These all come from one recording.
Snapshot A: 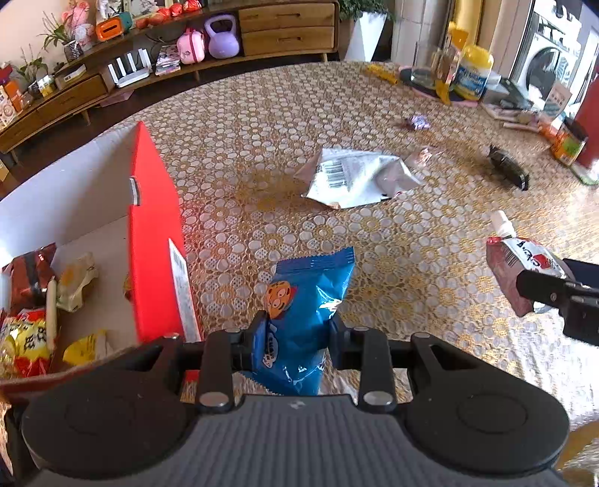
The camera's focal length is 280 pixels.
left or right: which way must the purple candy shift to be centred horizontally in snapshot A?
left
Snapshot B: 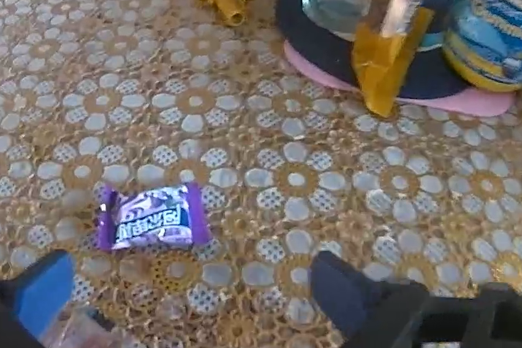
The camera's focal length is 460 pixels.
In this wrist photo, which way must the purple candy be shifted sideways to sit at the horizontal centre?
right
